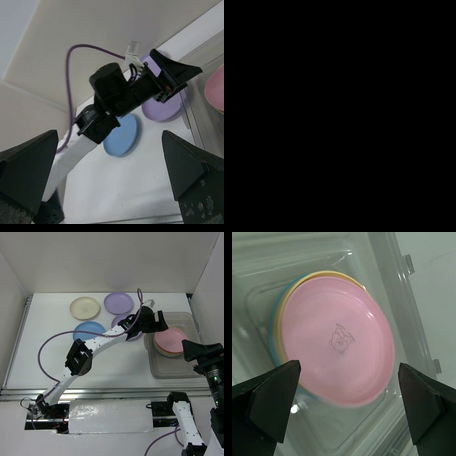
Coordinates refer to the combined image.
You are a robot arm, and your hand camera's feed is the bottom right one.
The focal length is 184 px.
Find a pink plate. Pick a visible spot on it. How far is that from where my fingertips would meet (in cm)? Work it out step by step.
Where the fingertips would meet: pixel (347, 366), depth ≈ 14.9 cm
Pink plate: pixel (336, 339), depth ≈ 28.2 cm
Ahead = object depth - fingertip depth = 28.2 - 14.9 = 13.3 cm
Right of the fingertips ≈ -2.2 cm
Down from the fingertips ≈ -2.6 cm
Straight-line distance = √(ahead² + right² + down²) = √(13.3² + (-2.2)² + (-2.6)²) = 13.7 cm
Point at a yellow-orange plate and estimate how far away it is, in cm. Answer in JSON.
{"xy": [327, 275], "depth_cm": 27.2}
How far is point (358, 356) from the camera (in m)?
0.297
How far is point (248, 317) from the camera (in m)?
0.237
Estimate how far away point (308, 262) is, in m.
0.297
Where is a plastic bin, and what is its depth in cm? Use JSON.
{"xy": [402, 302], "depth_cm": 45.7}
